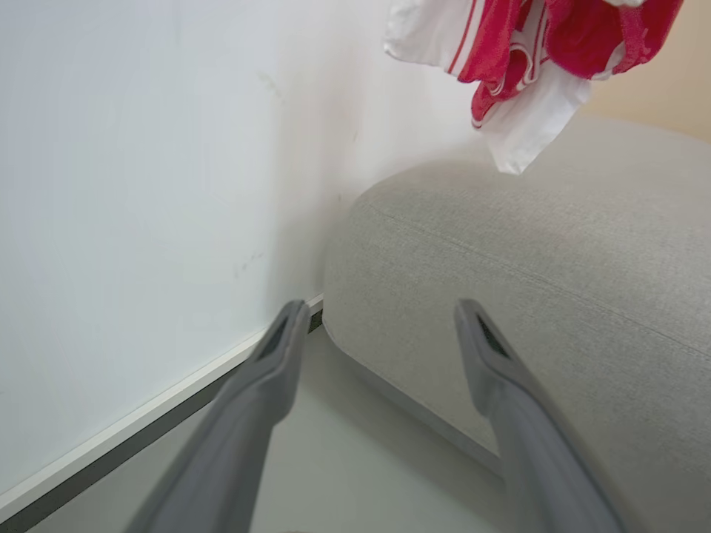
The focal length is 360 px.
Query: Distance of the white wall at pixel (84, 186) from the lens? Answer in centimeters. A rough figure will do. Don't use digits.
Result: thirty-four centimetres
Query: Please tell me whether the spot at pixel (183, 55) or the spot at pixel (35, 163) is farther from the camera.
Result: the spot at pixel (183, 55)
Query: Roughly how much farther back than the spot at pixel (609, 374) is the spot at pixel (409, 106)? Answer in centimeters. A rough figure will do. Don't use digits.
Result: thirty-eight centimetres
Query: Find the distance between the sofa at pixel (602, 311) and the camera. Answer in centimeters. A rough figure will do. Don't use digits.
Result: thirty-two centimetres
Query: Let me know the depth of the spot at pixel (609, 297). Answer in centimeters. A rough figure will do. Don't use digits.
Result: thirty-two centimetres
